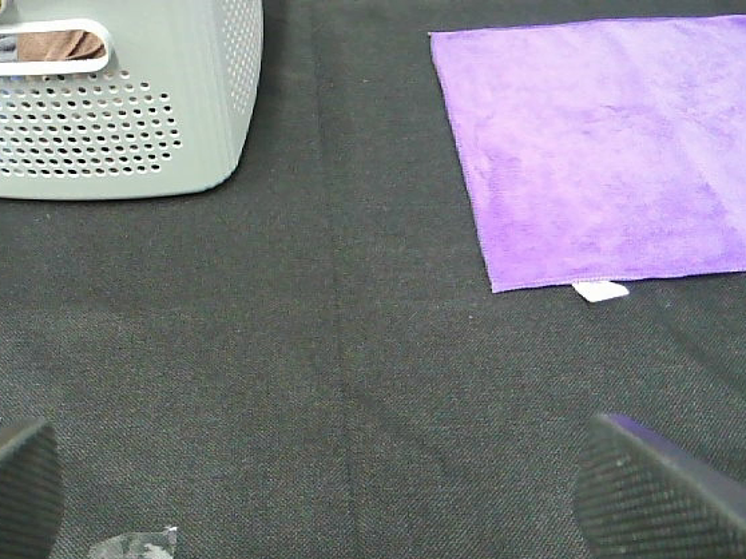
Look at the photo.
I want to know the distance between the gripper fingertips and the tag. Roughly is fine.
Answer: Approximately 29 cm
